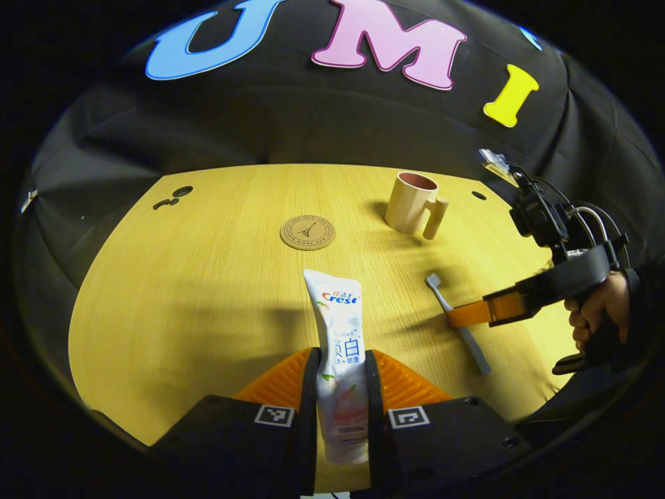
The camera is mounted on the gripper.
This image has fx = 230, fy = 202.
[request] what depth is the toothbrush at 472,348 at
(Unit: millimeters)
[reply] 221 mm.
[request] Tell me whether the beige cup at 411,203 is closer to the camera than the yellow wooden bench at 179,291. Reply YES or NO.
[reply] NO
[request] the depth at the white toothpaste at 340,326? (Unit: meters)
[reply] Maybe 0.131 m.
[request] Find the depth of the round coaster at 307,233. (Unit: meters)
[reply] The camera is 0.361 m from the round coaster at 307,233.
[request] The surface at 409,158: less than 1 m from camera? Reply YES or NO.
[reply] YES
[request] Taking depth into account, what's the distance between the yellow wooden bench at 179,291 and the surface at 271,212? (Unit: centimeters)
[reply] About 22.6 cm apart.
